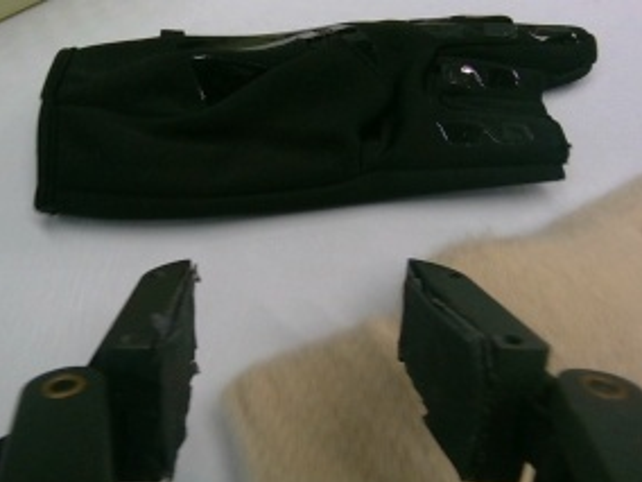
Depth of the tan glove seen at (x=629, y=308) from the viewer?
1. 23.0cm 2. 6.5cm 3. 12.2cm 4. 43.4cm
3.
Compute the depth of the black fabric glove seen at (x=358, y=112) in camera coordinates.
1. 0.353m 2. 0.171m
2.
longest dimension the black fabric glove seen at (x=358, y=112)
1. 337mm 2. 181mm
2.
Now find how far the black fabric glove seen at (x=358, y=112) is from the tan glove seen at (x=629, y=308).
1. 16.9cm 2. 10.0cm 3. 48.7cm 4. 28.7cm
2.
